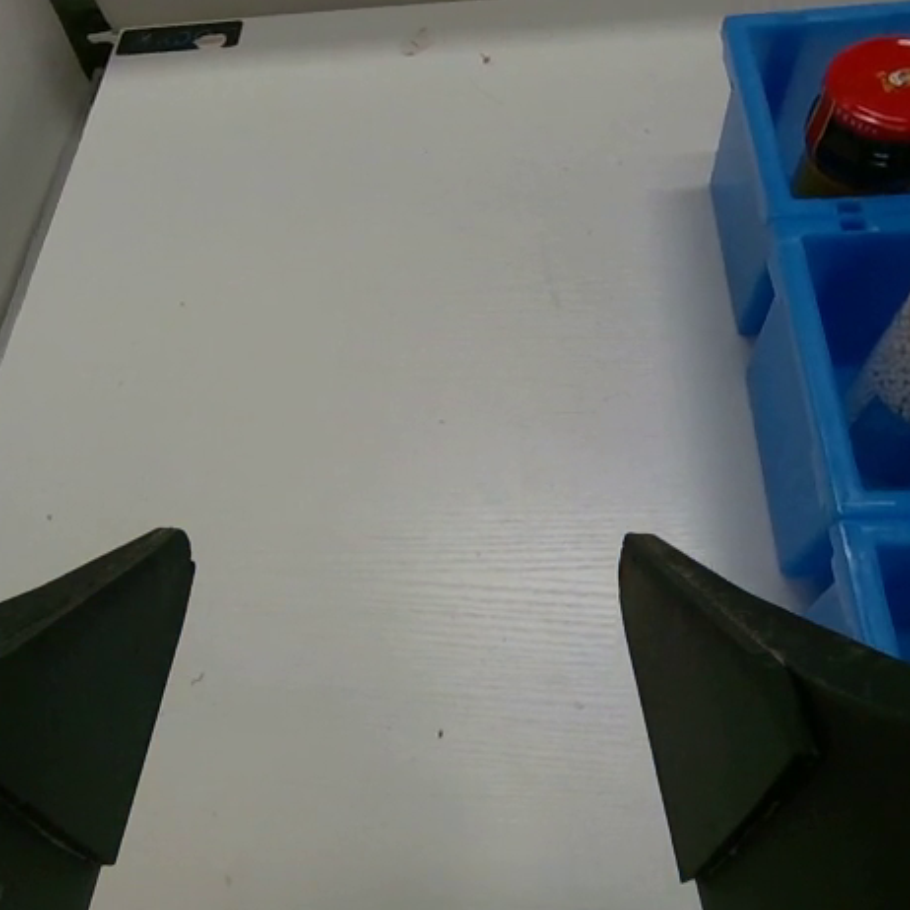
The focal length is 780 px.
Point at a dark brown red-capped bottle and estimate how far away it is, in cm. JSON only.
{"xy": [897, 99], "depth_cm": 35.1}
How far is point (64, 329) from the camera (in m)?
0.525
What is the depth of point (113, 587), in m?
0.118
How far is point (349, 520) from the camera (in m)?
0.437
